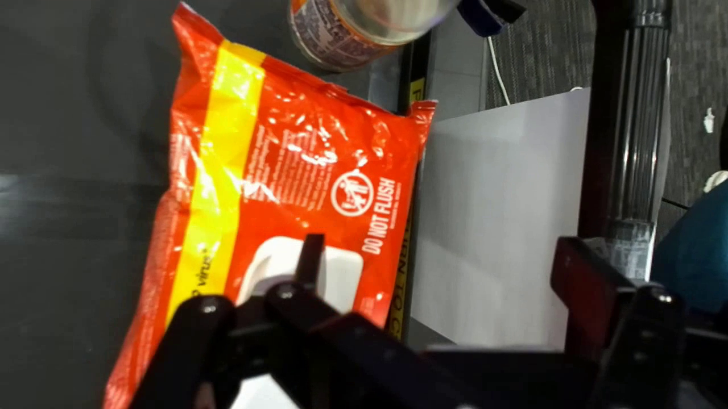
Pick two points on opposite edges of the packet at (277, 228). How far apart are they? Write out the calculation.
Physical size ≈ 12.9 cm
Edges: (157, 207), (399, 251)
Size in the image = √((399 − 157)² + (251 − 207)²) = 246 px
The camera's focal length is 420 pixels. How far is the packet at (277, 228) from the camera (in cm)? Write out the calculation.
Depth = focal length × physical size / size in the image = 420 × 12.9 / 246 = 22.0 cm
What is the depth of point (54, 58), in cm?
20.7
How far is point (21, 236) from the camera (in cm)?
20.7
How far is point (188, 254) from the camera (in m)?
0.191
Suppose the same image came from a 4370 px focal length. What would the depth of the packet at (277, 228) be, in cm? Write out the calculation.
Depth = focal length × physical size / size in the image = 4370 × 12.9 / 246 = 229.2 cm
